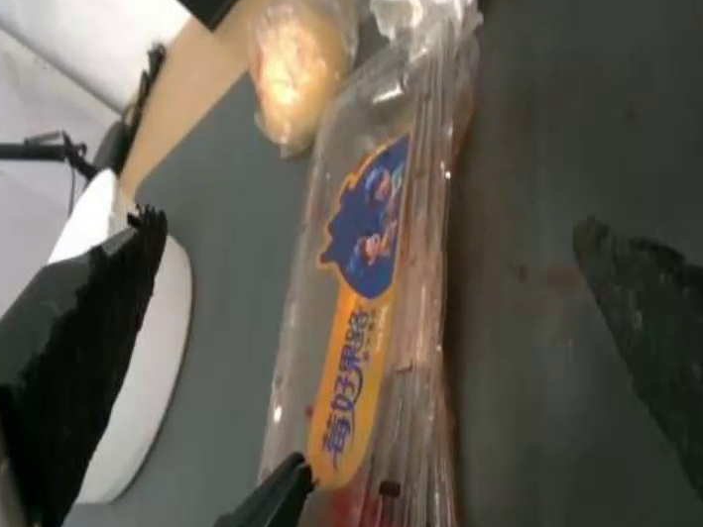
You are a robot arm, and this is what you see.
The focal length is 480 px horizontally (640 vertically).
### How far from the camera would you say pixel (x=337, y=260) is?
24.1 centimetres

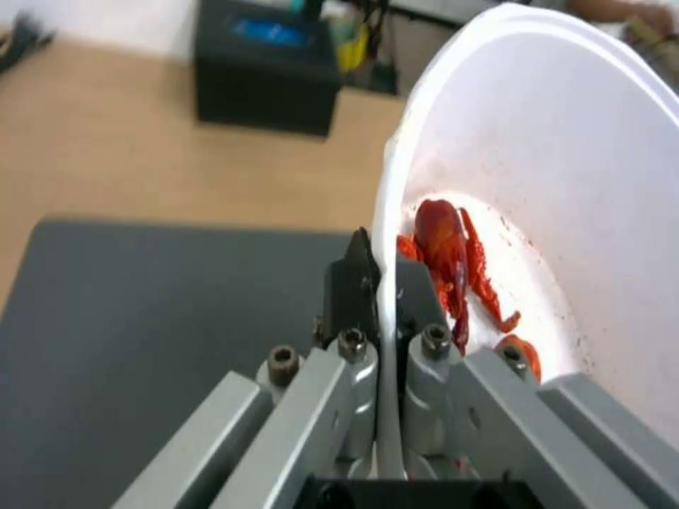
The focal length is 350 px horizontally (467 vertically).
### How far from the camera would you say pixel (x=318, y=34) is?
54.8 centimetres

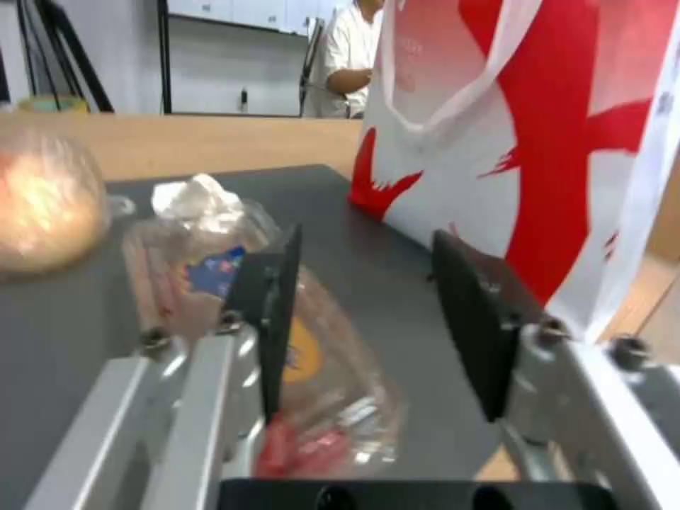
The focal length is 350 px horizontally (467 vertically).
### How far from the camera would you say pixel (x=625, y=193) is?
25.5 centimetres

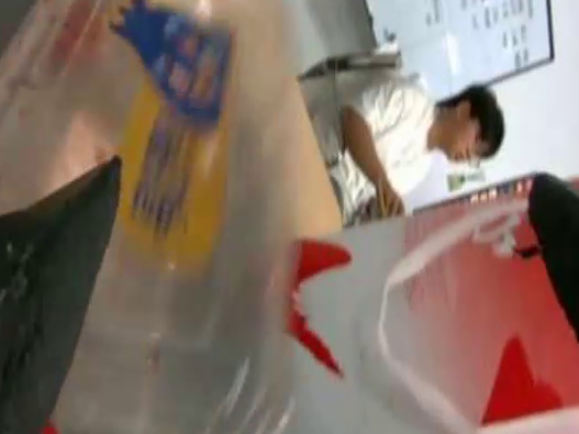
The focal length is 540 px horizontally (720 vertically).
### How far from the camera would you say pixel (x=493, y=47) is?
308.1 centimetres

